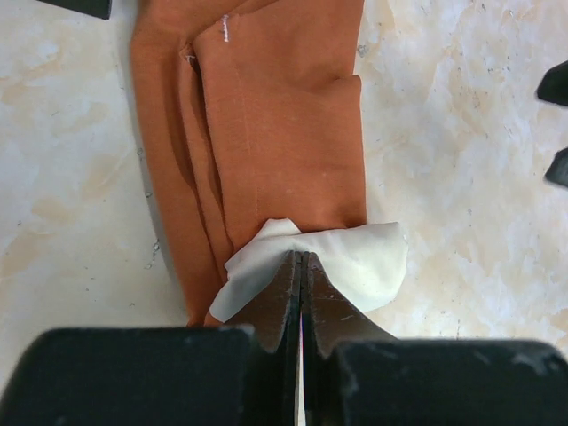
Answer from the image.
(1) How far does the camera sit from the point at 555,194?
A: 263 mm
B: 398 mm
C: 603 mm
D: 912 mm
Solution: A
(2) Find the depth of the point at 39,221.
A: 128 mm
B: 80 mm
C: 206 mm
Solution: A
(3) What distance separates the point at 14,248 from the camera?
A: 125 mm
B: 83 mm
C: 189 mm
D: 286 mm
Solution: A
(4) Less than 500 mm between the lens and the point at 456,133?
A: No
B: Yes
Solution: B
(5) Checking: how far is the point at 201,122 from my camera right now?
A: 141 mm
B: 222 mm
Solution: A
